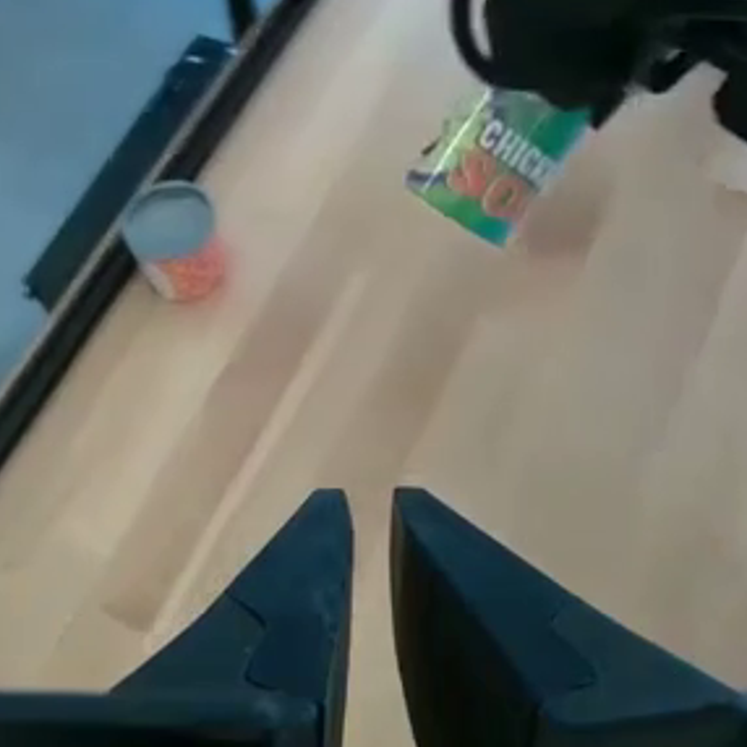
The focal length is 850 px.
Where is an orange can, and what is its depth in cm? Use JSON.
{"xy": [178, 236], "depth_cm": 57.4}
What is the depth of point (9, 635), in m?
0.526
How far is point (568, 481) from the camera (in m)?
0.534
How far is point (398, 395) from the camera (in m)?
0.569
